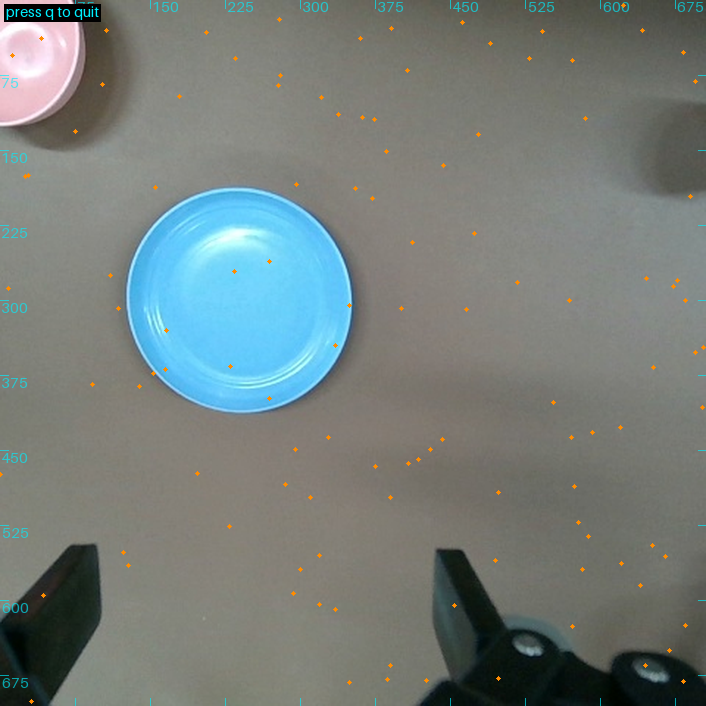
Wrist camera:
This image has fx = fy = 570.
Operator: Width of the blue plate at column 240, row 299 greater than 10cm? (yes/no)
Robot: Yes.
